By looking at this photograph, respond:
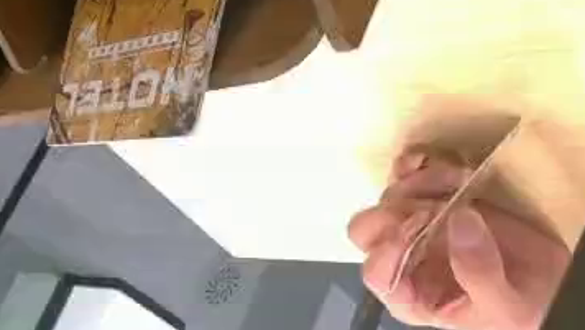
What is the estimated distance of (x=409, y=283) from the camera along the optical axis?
12.83 inches

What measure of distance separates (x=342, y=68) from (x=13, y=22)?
0.627ft

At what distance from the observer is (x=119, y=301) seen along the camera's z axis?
112.87 inches

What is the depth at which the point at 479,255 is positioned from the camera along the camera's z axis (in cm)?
30.7

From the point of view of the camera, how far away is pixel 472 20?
0.978 ft

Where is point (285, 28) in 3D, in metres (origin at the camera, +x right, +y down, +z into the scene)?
(-0.002, -0.026, 0.142)

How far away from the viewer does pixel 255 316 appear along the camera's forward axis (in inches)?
51.58

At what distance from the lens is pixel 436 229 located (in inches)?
12.86

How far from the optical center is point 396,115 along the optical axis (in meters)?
0.37

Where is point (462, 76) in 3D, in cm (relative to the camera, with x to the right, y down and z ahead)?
(7.3, -3.8, 32.8)

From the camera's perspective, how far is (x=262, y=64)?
14.0cm

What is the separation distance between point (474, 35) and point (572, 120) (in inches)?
2.51

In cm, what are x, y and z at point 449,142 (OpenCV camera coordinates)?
(7.8, -1.1, 37.4)

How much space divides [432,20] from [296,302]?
1144mm

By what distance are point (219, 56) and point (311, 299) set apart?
51.92 inches

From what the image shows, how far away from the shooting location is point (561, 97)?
1.048 feet
